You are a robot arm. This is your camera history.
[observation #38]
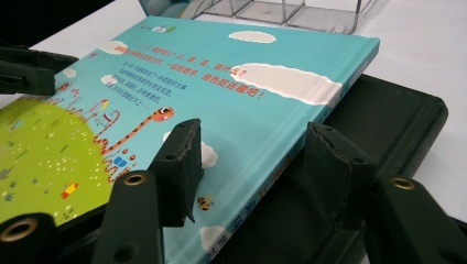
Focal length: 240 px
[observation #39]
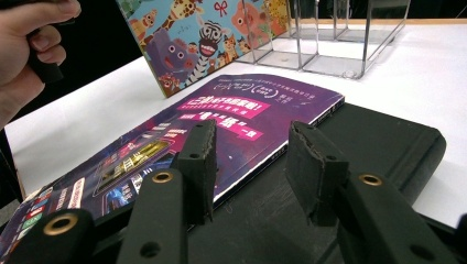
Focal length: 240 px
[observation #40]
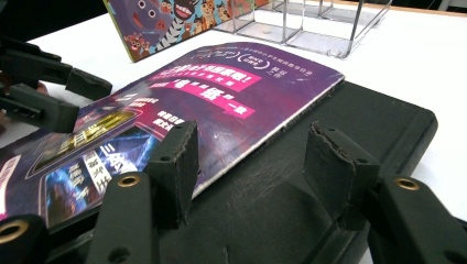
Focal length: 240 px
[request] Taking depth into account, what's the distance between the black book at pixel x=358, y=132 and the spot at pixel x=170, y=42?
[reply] I'd say 28.1 centimeters.
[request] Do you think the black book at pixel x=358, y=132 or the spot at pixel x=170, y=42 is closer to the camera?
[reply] the black book at pixel x=358, y=132
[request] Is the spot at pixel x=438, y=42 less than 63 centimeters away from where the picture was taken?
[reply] yes
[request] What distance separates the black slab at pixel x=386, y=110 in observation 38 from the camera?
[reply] Somewhere near 13.3 centimeters.
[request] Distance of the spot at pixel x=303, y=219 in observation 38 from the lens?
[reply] About 10.7 centimeters from the camera.
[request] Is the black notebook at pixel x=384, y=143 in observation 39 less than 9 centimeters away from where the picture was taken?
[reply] no
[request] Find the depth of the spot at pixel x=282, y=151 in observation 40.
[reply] It's 13.1 centimeters away.
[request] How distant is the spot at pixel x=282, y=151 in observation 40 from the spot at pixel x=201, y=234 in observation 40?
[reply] That's roughly 6.0 centimeters.
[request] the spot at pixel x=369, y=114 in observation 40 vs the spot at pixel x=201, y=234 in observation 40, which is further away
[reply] I'd go with the spot at pixel x=369, y=114 in observation 40.
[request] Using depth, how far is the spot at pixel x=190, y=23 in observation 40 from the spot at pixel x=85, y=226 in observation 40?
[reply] My estimate is 32.7 centimeters.
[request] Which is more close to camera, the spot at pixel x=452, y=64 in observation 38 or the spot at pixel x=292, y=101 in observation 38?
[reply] The spot at pixel x=292, y=101 in observation 38 is closer.
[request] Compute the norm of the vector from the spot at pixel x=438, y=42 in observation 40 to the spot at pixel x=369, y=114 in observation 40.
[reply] Somewhere around 21.6 centimeters.
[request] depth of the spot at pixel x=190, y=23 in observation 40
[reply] Approximately 33.9 centimeters.
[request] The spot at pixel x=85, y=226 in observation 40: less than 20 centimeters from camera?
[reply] yes
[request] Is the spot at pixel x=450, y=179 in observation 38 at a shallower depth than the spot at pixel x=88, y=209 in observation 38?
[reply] no
